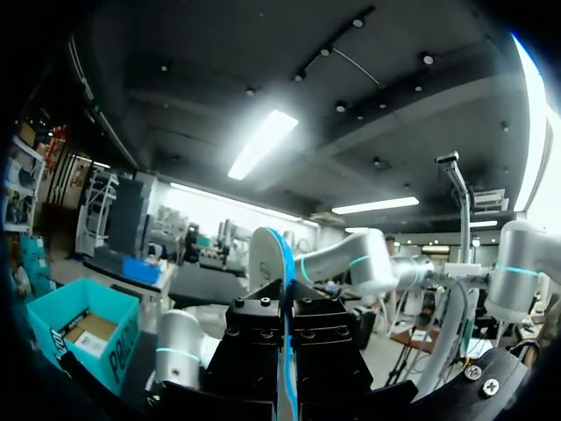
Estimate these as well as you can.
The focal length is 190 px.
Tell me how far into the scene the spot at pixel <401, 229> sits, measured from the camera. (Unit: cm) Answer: ~444.9cm.
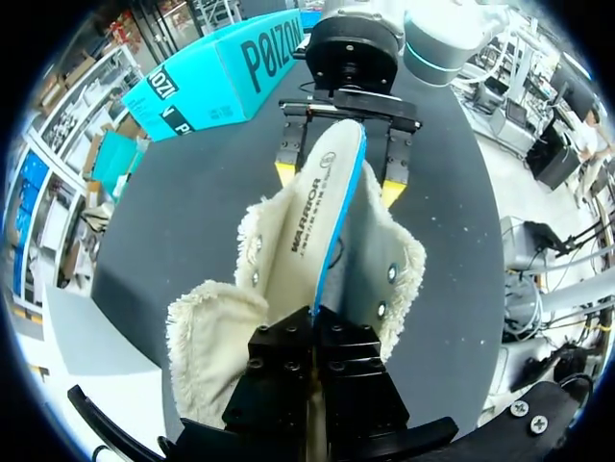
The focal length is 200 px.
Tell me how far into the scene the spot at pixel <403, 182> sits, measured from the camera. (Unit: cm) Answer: ~16.3cm.
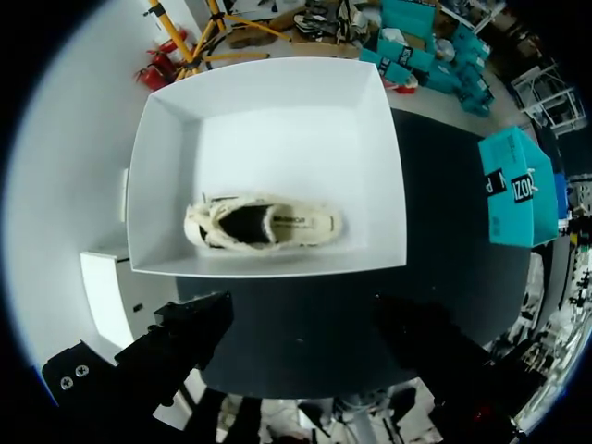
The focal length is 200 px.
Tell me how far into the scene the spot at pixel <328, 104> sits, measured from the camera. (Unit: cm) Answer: ~33.1cm.
